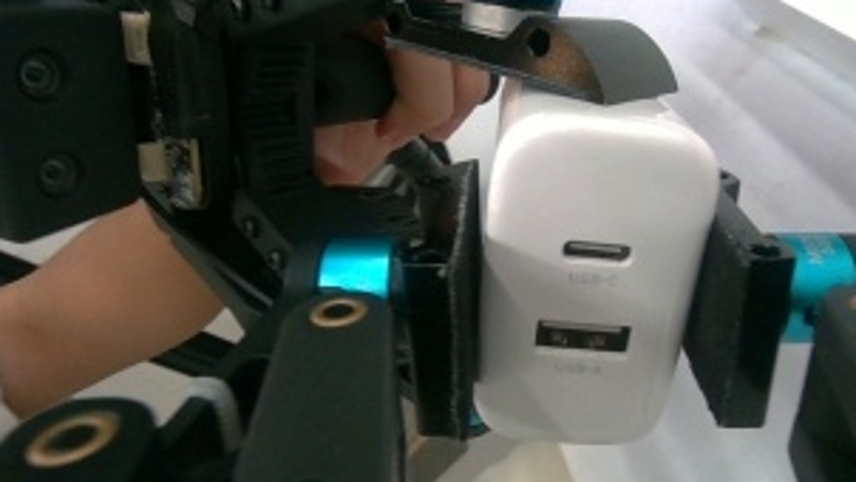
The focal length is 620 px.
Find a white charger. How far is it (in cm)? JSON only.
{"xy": [605, 177], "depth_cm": 8.4}
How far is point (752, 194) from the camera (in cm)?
18.2
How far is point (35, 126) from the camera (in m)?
0.115
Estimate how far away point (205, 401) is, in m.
0.068
